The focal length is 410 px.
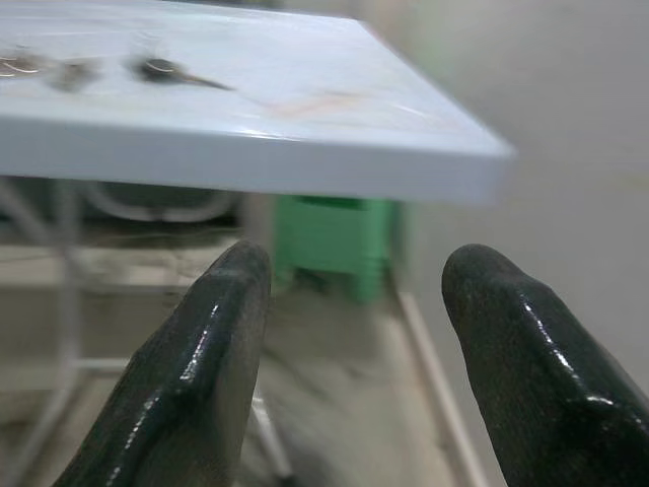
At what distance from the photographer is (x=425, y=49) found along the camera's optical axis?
0.923 m

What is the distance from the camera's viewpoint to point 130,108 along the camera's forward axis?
0.309 m

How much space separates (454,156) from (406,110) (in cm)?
9.3

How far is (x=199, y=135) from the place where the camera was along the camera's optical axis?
294 mm

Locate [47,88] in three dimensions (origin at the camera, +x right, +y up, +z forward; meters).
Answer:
(-0.218, 0.117, 0.321)

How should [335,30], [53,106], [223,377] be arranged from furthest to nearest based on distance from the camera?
[335,30] > [53,106] > [223,377]

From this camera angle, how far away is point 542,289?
0.074 meters

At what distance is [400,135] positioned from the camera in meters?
0.333

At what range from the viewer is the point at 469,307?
0.284 ft

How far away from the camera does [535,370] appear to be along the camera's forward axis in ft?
0.208

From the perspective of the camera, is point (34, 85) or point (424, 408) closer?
point (34, 85)

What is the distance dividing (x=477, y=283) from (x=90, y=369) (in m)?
1.025

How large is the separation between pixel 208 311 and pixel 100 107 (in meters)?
0.301

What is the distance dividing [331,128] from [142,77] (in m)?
0.185

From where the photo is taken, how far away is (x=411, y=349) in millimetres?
1019

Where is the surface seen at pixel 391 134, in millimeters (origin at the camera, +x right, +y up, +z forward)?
(54, 84, 333)

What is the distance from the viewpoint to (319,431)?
0.930 metres

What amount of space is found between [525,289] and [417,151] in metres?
0.265

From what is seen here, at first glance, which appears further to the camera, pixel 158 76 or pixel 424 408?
pixel 424 408

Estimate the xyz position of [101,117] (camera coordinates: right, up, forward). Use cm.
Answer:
(-15.9, 8.6, 29.1)

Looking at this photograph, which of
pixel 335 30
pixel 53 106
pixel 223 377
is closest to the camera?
pixel 223 377

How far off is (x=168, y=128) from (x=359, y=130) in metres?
0.145

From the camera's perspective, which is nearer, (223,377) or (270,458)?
(223,377)
